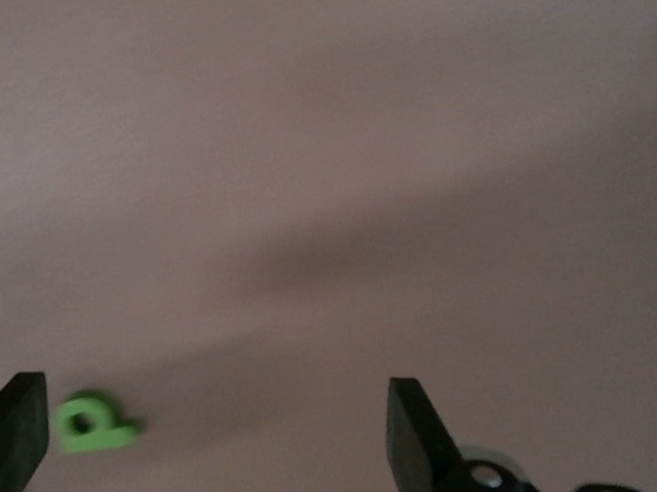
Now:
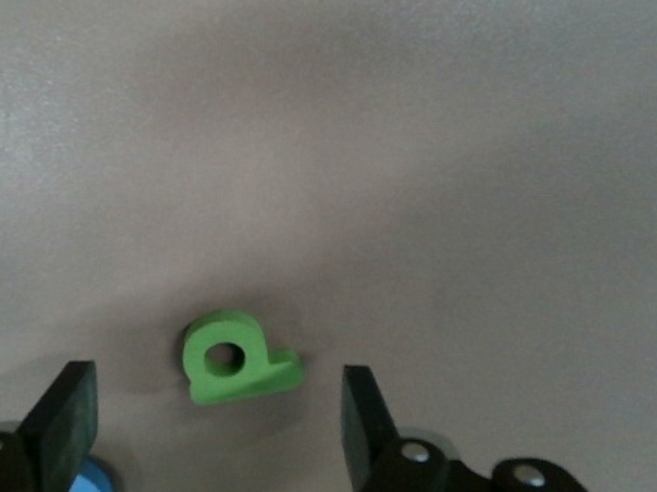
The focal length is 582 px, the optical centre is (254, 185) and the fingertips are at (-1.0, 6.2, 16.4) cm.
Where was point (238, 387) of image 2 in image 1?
[88, 443]
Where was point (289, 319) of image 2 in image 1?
[140, 395]
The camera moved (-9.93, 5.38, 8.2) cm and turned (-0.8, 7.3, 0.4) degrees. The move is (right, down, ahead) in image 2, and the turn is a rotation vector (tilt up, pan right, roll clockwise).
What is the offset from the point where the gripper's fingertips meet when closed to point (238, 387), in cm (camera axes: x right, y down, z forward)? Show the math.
Same point in image 1: (88, 443)
Lens distortion: small
Corrected for the turn = (88, 443) rotated by (0.8, -7.3, -0.4) degrees = (8, 446)
Disparity in x = 8 - 238 = -230 px
Pixels from centre = 8 - 254 = -246 px
Depth = (focal length · move right - pixels from centre · move ahead) / disparity = (582 · (-9.93) - (-246) · 8.2) / (-230) = (-5779.26 - (-2017.2)) / (-230) = -3762.06 / (-230) = 16.4 cm
Right of the camera = (x - centre x) · depth / focal length = (238 - 254) · 16.4 / 582 = -0.5 cm
Down from the camera = (y - centre y) · depth / focal length = (387 - 185) · 16.4 / 582 = 5.7 cm
From the fingertips = (right, down, depth) - fingertips = (-0.5, 5.7, 16.4) - (-1.0, 6.2, 16.4) = (0.5, -0.5, 0.0) cm
If I closed now, would that point be between the fingertips? yes
